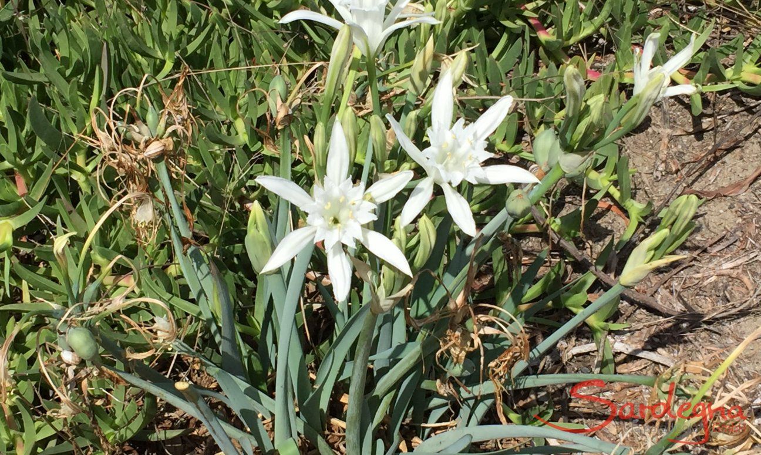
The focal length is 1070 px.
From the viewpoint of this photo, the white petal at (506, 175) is 64.4 cm away.
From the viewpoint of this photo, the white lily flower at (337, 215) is 61.7 cm away.
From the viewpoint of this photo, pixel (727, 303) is 89.0 cm away.
